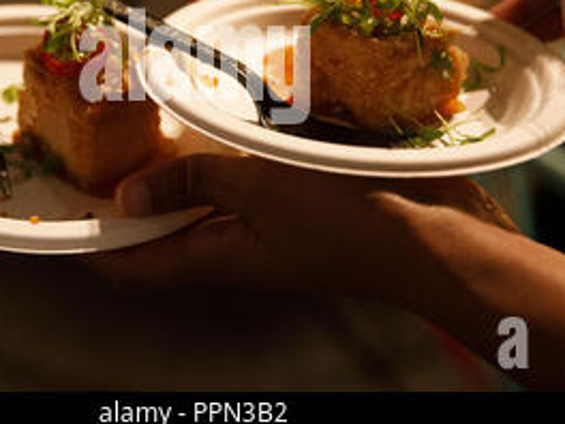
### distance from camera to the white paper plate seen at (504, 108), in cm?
It's roughly 53.3 cm from the lens.

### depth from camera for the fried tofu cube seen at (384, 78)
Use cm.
The camera is 52.4 cm from the fried tofu cube seen at (384, 78).

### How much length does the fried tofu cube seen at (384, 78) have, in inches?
I'd say 2.5 in.

